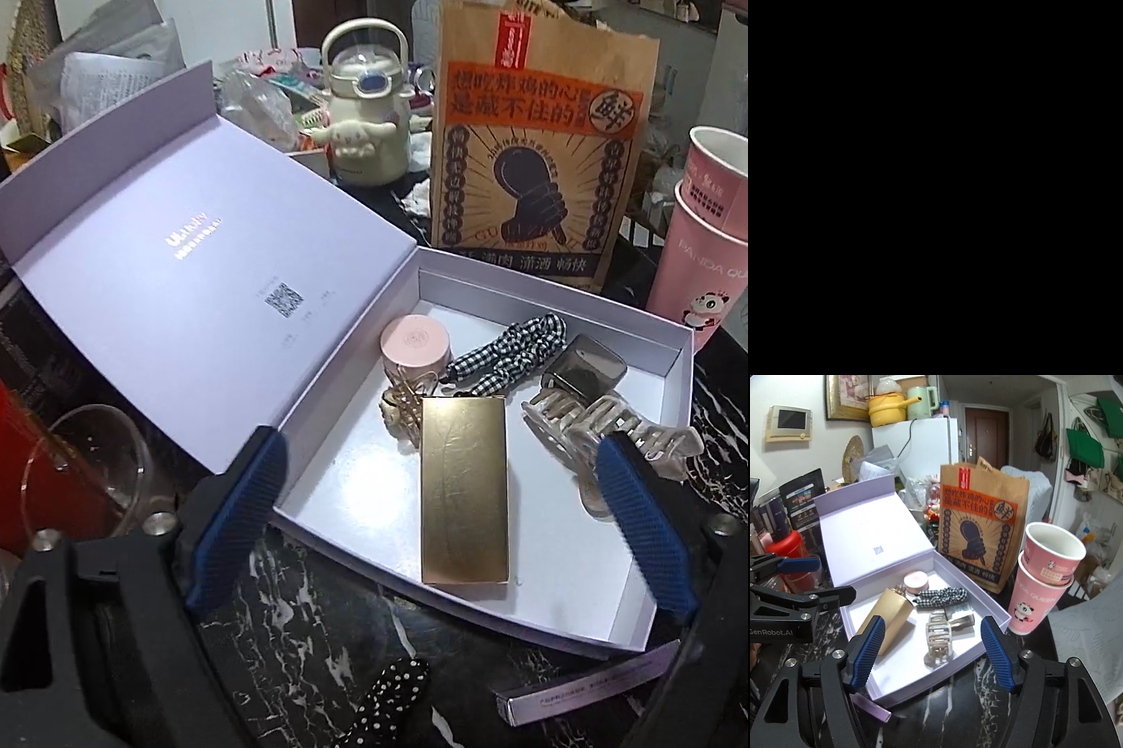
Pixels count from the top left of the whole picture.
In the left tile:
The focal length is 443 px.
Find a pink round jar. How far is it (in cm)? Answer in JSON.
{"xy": [415, 344], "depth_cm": 31.9}
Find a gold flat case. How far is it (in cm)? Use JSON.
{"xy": [466, 490], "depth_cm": 21.3}
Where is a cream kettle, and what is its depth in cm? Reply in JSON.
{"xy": [365, 105], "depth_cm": 43.2}
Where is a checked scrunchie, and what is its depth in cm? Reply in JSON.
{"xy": [505, 354], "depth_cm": 31.6}
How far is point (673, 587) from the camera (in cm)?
6.2
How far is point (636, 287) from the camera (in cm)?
40.1
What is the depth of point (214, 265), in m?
0.26
